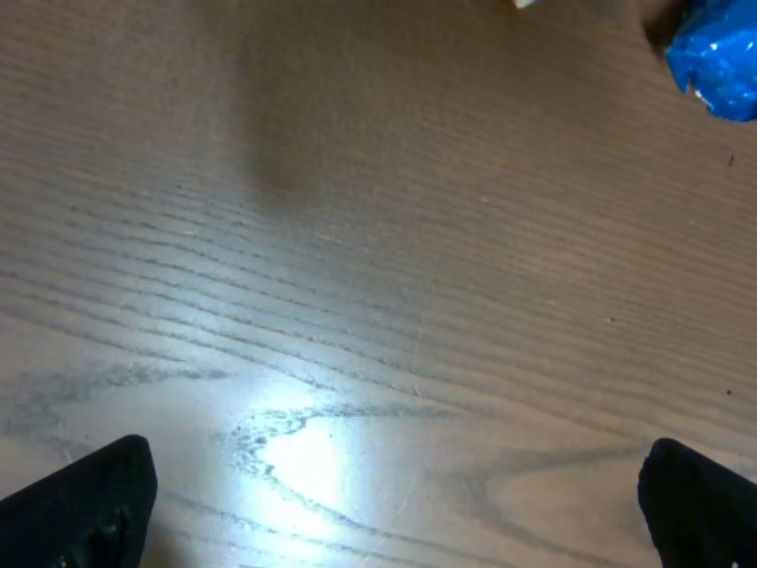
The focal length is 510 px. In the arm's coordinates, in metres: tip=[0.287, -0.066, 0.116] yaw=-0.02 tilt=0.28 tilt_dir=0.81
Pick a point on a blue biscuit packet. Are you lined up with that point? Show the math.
Blue biscuit packet: at (743, 37)
Spot straight below the gripper: (335, 289)
Gap right in the picture ≈ 0.145 m
Gap up in the picture ≈ 0.099 m
Picture right, in the arm's axes = (cos(yaw), sin(yaw)) = (cos(-0.02), sin(-0.02)) = (1.000, -0.020)
Picture up, in the arm's axes = (-sin(yaw), cos(yaw)) = (0.020, 1.000)
Move = gap right × picture right + gap up × picture up = 0.145 × (1.000, -0.020) + 0.099 × (0.020, 1.000) = (0.147, 0.096) m
Target = tip + move = (0.287, -0.066) + (0.147, 0.096) = (0.434, 0.030) m
Length of the move = √(0.147² + 0.096²) = 0.176 m
Lined up (within 0.02 m)? 0.176 ≥ 0.02, so no
